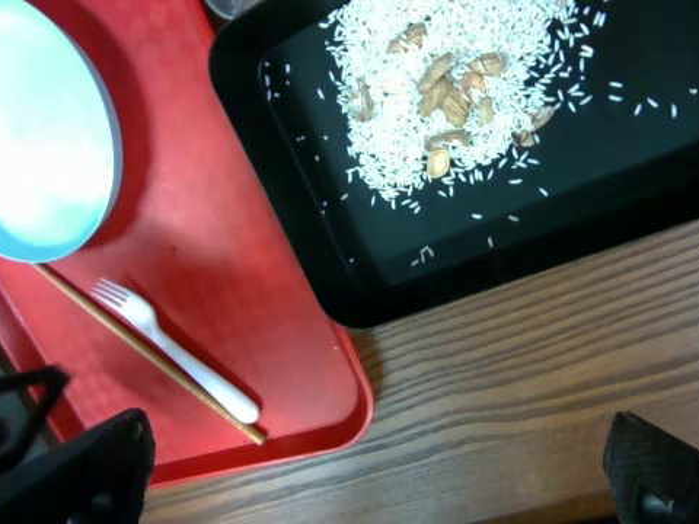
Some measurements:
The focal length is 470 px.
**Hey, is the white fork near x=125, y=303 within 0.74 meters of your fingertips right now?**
yes

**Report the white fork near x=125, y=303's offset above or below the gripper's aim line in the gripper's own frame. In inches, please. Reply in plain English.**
For the arm to point straight at the white fork near x=125, y=303, its up/down shift in the gripper's frame is 4.3 inches down.

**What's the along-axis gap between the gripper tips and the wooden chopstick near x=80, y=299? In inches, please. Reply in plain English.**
Projected onto the approach axis, the distance from the fingertips to the wooden chopstick near x=80, y=299 comes to 9.9 inches.

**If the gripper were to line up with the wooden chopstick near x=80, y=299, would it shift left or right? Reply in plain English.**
To grasp the wooden chopstick near x=80, y=299, the jaws have to slide left.

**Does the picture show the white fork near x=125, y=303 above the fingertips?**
Yes.

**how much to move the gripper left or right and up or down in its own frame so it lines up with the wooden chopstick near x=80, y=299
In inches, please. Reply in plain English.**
Aligning the claw with the wooden chopstick near x=80, y=299 in the gripper's own frame takes 9.4 inches to the left and 4.4 inches down.

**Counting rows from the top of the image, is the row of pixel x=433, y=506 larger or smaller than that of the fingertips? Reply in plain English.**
The row number is larger for pixel x=433, y=506.

